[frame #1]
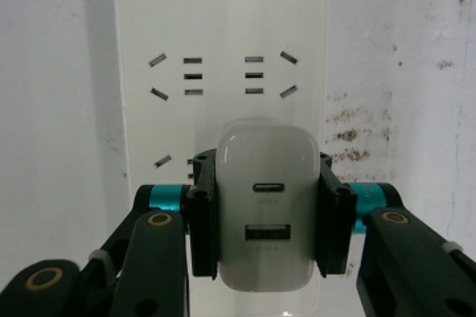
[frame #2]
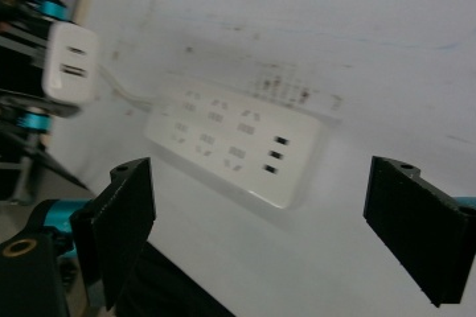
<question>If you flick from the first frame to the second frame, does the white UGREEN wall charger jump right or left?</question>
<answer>Left</answer>
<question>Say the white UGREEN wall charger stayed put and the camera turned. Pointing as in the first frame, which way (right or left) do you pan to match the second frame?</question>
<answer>Right</answer>
